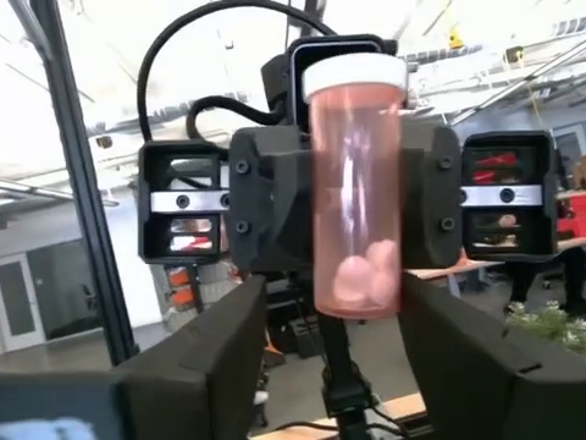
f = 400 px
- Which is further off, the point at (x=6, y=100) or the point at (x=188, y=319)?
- the point at (x=6, y=100)
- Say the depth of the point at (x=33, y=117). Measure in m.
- 3.66 metres
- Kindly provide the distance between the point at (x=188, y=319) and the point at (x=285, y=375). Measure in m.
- 1.13 metres
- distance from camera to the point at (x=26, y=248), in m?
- 4.82 metres
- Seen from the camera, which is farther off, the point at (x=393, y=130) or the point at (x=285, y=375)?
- the point at (x=285, y=375)
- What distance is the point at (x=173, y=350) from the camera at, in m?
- 0.06 metres
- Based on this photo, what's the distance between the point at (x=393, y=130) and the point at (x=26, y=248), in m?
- 5.78 metres
